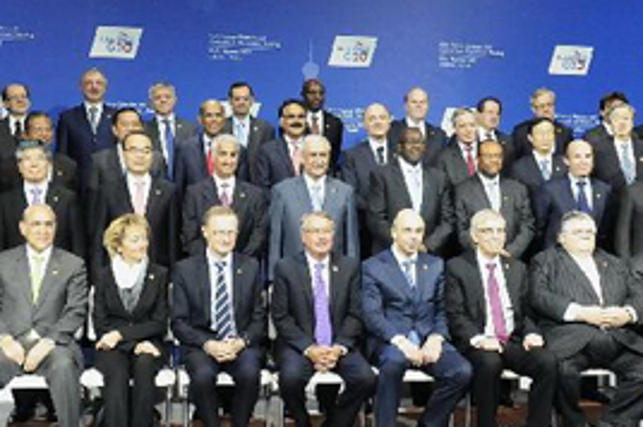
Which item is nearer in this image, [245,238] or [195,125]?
[245,238]

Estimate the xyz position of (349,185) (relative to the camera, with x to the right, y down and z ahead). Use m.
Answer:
(0.15, -0.15, 6.58)

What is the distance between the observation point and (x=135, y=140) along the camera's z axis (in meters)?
6.28

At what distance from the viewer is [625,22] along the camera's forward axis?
8945mm

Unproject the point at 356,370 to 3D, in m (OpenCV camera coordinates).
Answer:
(0.16, 0.71, 5.67)

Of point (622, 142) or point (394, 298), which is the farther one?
point (622, 142)

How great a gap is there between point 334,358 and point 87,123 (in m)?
2.70

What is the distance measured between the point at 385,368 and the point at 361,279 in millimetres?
494

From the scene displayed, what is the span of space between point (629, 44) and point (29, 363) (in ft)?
17.2

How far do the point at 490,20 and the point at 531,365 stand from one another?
3620mm

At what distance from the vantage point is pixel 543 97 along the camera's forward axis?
24.9 feet

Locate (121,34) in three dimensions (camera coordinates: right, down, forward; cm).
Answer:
(-133, -118, 832)

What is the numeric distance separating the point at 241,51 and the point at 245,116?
109 cm

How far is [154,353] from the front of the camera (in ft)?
18.4

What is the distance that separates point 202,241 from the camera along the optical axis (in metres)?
6.24

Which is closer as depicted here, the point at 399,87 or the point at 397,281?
the point at 397,281

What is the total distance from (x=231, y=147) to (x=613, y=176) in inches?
93.8

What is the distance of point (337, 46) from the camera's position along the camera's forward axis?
8.59m

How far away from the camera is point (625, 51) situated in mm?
8949

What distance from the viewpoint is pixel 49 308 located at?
18.9ft

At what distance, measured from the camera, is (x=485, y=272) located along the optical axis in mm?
6049
